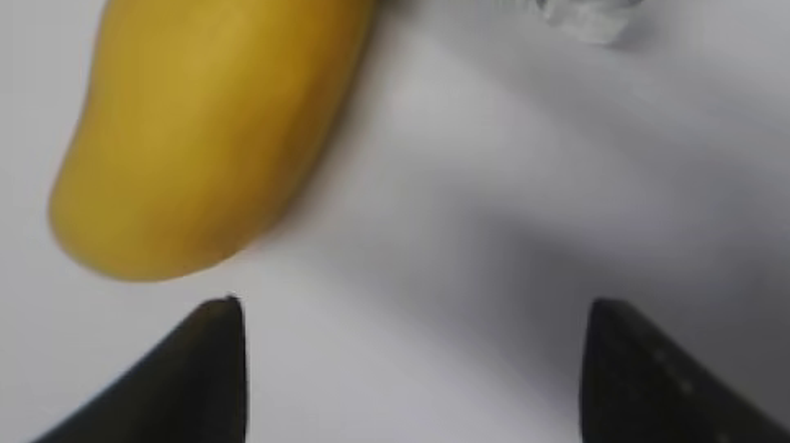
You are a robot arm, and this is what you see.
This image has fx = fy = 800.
Distance from the claw tips to the mango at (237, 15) is estimated at 102 mm.
